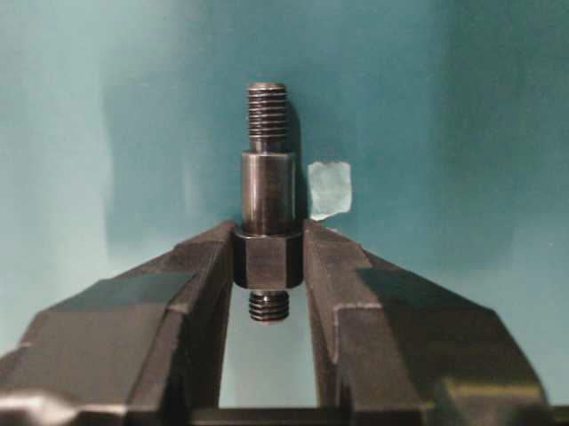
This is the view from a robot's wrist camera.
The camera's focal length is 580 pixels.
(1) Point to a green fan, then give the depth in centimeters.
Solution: There isn't a green fan in this view.
(2) Find the shaft. Give the pixel, then the depth in centimeters.
Solution: (268, 200), 15.5 cm
